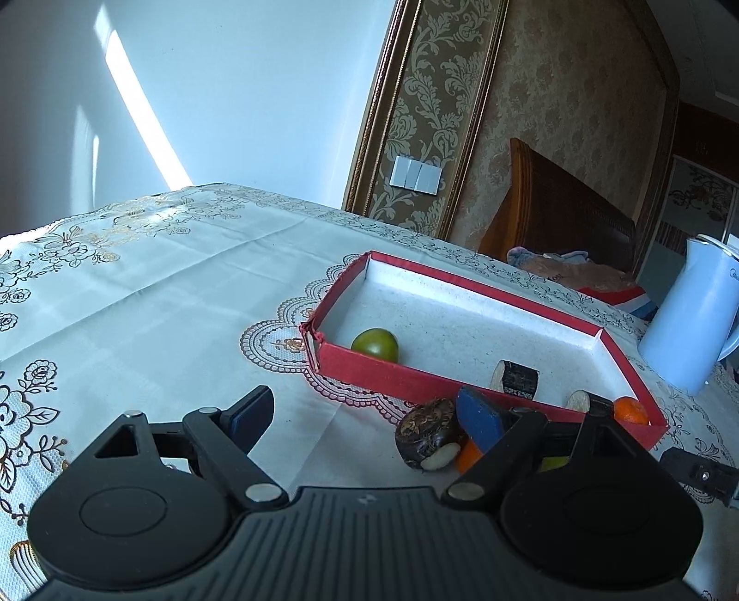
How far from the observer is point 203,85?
65.4 centimetres

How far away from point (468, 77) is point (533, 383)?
1.034 metres

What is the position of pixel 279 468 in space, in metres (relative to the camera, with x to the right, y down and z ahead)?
(-0.044, 0.081, 0.159)

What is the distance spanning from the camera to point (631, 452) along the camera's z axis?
0.063 metres

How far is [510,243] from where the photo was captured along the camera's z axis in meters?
1.198

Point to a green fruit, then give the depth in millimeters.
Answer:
[375, 345], 238 millimeters

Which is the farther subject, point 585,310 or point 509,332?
point 585,310

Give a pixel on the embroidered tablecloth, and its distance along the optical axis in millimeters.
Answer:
[139,287], 268 millimeters

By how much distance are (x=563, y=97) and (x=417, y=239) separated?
1.256 m

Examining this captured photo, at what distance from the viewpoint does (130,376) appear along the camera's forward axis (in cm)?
17.8

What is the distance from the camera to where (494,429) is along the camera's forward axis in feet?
0.328

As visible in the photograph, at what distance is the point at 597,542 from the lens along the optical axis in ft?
0.128

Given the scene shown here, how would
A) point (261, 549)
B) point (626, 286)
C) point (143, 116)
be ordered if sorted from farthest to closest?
1. point (626, 286)
2. point (143, 116)
3. point (261, 549)

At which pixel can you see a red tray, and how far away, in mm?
(379,370), 217 mm

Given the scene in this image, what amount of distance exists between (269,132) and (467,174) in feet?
2.278

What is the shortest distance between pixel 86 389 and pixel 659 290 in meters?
3.911

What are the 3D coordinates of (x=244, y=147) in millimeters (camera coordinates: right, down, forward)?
(-314, -415, 787)

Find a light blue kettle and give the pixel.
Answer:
(693, 319)

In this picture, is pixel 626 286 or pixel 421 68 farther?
pixel 626 286

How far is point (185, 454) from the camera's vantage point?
3.39 inches

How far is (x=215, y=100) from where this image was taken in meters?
0.689

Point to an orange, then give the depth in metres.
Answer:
[629,410], 0.226 metres
